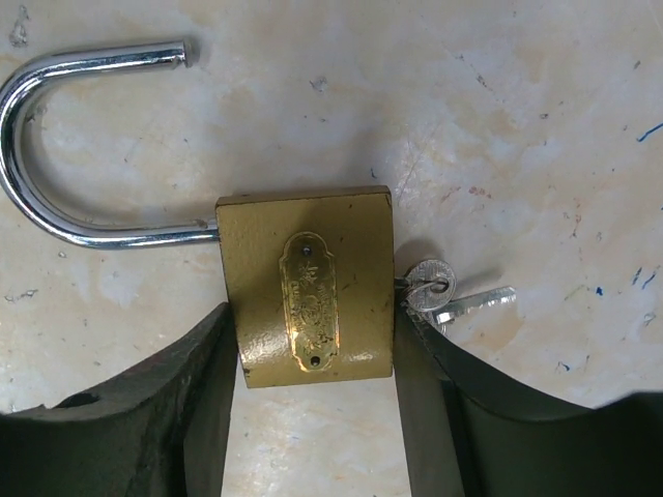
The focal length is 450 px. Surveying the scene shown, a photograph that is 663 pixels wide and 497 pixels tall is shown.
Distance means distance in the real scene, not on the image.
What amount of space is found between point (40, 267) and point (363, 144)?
0.11m

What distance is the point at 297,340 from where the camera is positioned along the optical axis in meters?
0.14

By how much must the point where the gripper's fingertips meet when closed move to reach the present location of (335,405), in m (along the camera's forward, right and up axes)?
(0.025, 0.005, -0.040)

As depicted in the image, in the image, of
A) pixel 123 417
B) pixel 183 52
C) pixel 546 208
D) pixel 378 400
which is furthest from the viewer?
pixel 378 400

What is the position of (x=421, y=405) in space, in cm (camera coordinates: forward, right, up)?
(10.9, 2.2, -3.9)

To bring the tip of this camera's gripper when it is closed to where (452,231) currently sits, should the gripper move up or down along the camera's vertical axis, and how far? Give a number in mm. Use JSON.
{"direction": "up", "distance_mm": 27}

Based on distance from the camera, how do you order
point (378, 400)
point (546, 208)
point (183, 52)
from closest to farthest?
point (183, 52), point (546, 208), point (378, 400)

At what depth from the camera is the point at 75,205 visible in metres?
0.14

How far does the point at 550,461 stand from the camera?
0.05 meters

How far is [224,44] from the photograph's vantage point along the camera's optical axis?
12.1 centimetres

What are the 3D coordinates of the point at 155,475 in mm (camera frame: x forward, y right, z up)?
(71, -28, -36)

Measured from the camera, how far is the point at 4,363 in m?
0.16

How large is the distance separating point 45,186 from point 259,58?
7.5cm

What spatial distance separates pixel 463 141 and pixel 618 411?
106mm

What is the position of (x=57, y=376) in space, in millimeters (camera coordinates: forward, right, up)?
(162, -100, -47)

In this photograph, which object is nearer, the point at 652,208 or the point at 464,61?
the point at 464,61

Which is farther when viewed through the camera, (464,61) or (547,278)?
(547,278)

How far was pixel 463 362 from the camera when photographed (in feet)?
0.31

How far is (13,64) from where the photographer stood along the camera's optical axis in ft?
0.39

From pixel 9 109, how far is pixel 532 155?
0.497 ft

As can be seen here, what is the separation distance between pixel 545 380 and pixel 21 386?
0.20 m

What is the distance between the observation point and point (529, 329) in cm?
16.5

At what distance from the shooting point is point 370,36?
122mm

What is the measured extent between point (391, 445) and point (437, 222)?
0.10 meters

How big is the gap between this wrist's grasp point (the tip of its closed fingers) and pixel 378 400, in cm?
5.1

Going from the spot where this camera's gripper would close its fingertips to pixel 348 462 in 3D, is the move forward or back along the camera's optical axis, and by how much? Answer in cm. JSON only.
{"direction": "forward", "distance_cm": 3.9}
